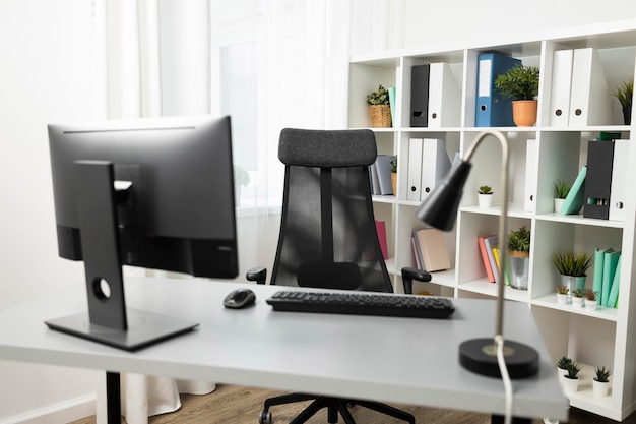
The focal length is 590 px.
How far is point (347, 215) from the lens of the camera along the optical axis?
261cm

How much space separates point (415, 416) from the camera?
9.11 feet

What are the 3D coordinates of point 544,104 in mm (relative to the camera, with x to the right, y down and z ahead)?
(1002, -477, 2633)

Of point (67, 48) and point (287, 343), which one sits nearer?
point (287, 343)

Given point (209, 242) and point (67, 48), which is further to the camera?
point (67, 48)

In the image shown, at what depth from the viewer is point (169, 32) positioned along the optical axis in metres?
2.89

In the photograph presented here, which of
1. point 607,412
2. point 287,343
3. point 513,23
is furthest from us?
point 513,23

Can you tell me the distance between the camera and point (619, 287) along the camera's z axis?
250 cm

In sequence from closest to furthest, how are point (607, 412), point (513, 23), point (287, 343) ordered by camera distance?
point (287, 343), point (607, 412), point (513, 23)

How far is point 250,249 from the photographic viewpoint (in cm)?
329

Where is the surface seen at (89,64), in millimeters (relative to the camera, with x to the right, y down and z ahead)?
(-1049, -678, 2732)

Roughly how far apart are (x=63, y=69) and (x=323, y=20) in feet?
4.93

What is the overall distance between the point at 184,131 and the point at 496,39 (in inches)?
73.1

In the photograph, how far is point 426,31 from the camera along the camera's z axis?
145 inches

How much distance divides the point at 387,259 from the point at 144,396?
1.55m

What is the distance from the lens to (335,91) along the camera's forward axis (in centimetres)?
338

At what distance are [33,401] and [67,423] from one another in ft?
0.68

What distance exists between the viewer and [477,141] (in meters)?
1.28

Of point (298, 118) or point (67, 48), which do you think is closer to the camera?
point (67, 48)

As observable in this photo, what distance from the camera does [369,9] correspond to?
12.2 feet

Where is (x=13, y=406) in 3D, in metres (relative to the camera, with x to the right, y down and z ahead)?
(-1.33, 0.85, 2.59)

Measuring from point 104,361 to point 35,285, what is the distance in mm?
1496

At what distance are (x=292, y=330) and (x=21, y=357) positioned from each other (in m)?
0.65
